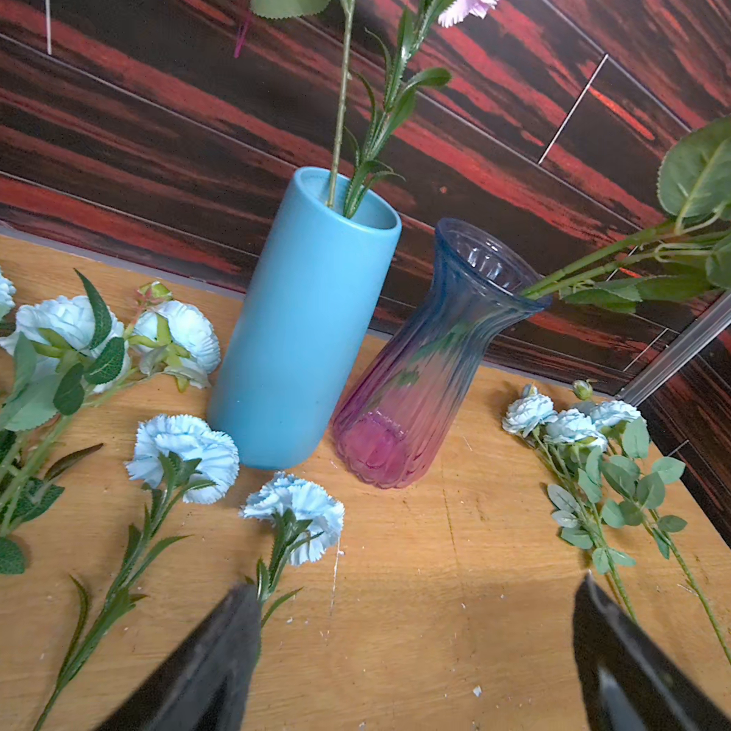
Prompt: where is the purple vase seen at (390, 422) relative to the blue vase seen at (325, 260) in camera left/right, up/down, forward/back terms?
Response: Right 3.4 cm / down 10.2 cm / forward 10.6 cm.

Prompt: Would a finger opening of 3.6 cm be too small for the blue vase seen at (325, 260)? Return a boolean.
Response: True

